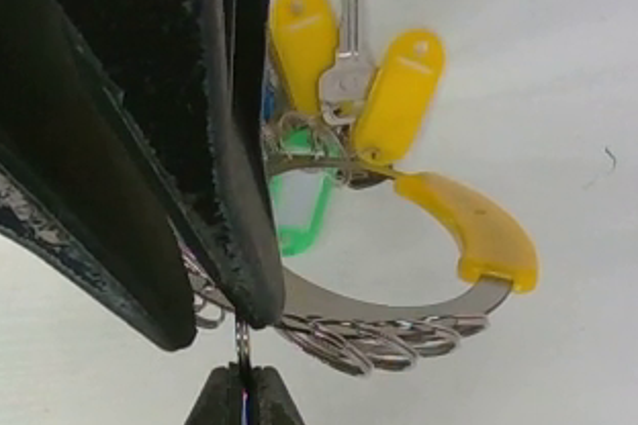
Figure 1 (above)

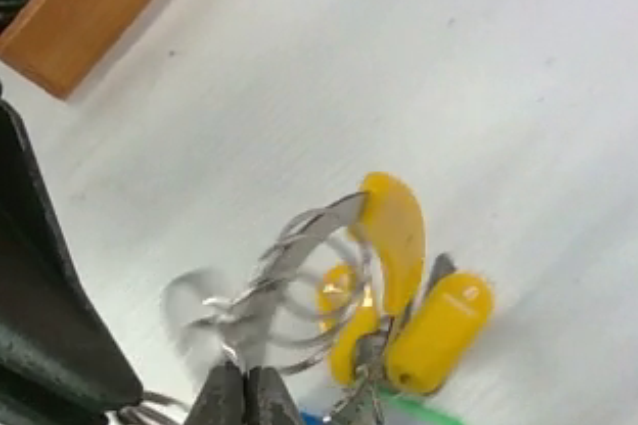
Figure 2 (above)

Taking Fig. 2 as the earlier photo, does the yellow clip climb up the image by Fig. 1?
yes

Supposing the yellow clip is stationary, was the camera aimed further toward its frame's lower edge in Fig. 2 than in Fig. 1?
no

